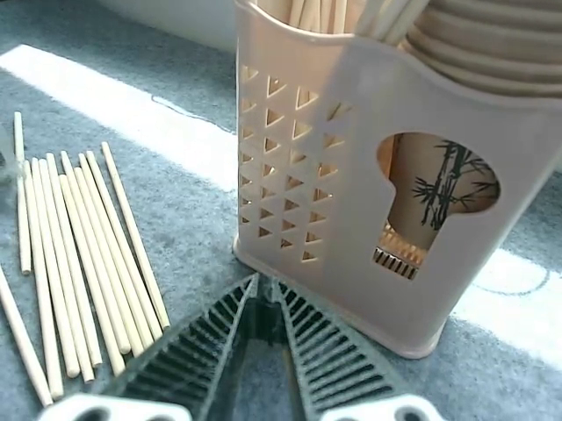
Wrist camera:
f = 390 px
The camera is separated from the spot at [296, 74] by 0.163 metres.
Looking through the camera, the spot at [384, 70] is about 0.141 metres away.
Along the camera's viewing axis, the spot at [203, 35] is 0.541 metres out.
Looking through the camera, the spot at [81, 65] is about 0.449 metres away.
